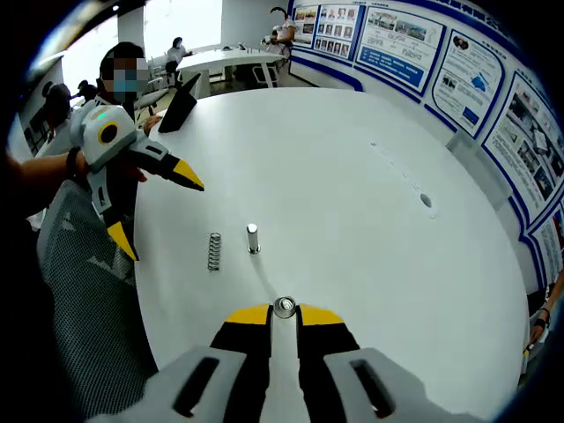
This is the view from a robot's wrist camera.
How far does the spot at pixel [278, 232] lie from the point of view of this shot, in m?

Close to 0.270 m.

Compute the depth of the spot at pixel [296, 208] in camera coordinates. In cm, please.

Maybe 29.7 cm.

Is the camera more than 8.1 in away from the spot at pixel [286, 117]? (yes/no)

Yes.

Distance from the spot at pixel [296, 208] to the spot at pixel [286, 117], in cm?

I'd say 32.2 cm.

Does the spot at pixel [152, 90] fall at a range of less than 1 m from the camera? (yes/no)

No.

